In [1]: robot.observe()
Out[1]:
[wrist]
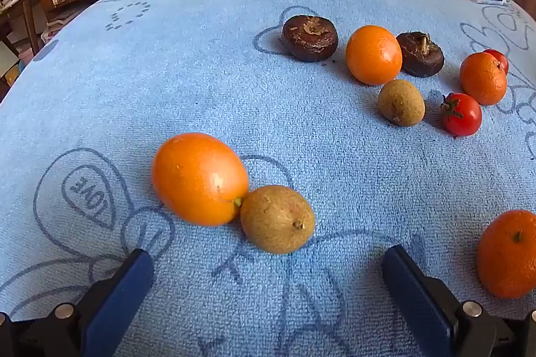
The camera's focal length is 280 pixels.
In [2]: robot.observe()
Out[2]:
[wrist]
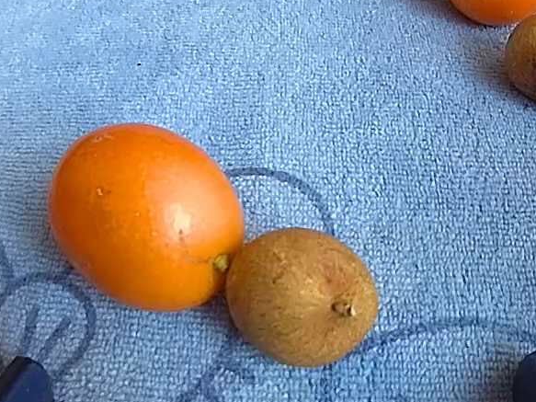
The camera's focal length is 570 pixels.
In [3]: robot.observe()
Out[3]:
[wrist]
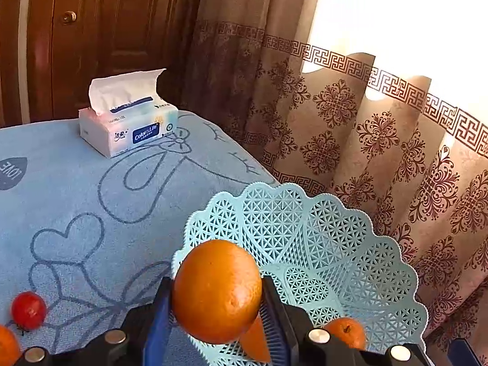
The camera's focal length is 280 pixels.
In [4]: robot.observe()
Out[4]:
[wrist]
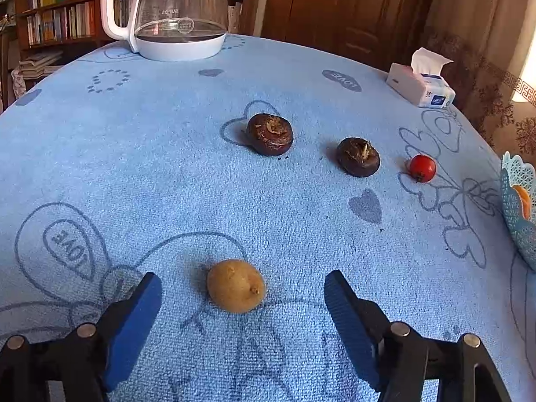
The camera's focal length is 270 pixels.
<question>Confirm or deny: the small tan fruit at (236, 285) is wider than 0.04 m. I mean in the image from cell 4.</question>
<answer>nope</answer>
